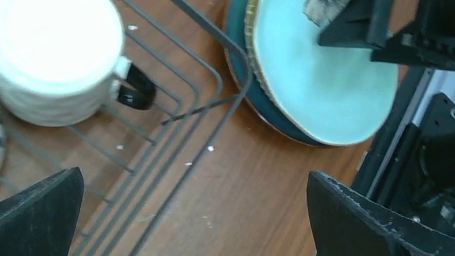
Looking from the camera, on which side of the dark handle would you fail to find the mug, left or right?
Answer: Right.
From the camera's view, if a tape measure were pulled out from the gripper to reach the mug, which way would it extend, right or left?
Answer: Left.
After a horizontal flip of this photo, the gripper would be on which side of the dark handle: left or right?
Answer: Left.
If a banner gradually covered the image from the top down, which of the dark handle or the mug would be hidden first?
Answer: The mug.
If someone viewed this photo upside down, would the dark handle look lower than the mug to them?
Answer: No.
